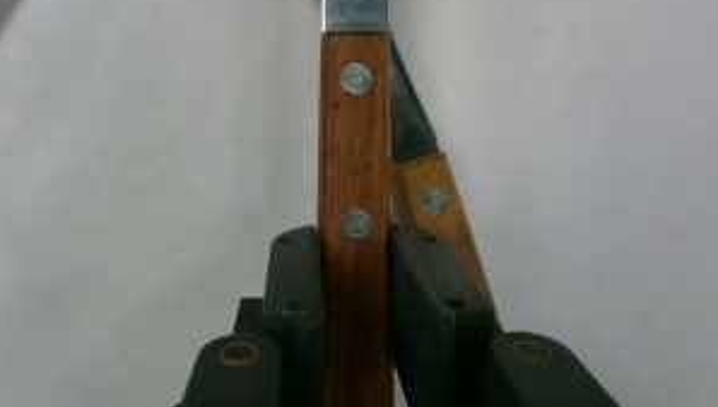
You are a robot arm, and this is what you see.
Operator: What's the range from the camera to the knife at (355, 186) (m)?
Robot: 0.088
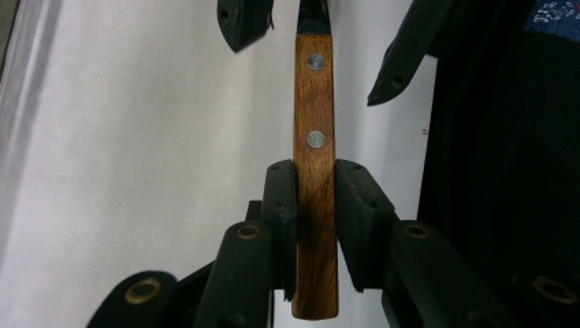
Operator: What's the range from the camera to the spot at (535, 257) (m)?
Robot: 0.164
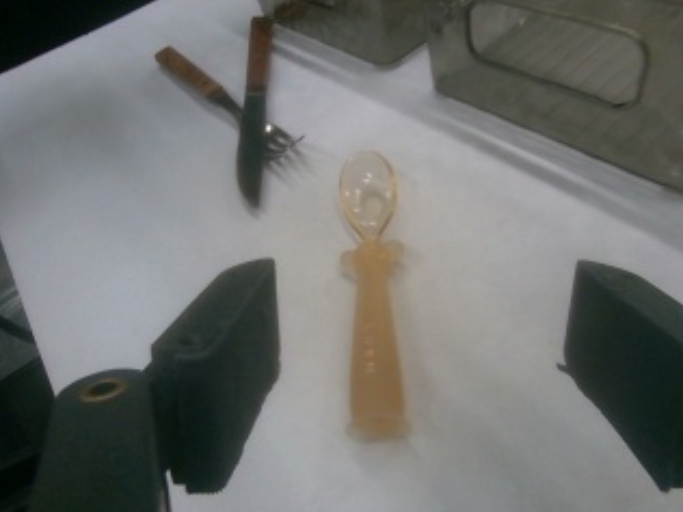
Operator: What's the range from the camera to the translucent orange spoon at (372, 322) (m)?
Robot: 0.173
